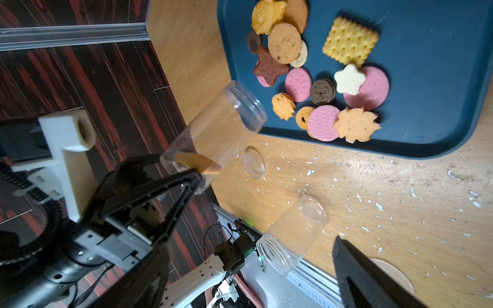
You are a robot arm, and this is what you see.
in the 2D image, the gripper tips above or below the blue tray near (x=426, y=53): below
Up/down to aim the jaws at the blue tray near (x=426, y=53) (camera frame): up
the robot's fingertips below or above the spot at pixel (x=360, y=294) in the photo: above
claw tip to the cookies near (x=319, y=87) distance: 193 mm
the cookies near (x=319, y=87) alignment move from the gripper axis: right 85 mm, up 60 mm
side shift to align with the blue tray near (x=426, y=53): right 145 mm
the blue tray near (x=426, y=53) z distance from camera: 143 mm
